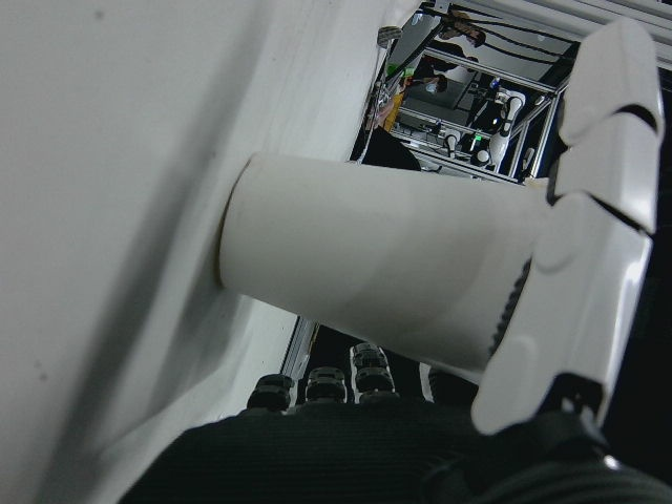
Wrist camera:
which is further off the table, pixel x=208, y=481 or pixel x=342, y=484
Pixel x=342, y=484

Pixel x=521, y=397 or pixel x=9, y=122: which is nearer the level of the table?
Pixel x=9, y=122

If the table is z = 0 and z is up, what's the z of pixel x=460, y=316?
Around 8.1 centimeters

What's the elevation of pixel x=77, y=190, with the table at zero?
Around 0.0 centimeters

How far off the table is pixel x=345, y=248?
Around 4.2 centimeters

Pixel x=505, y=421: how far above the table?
Around 7.8 centimeters

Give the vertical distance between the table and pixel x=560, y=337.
Around 8.1 centimeters

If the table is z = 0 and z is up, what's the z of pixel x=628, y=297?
Around 9.1 centimeters

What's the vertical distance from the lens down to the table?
Around 4.8 centimeters

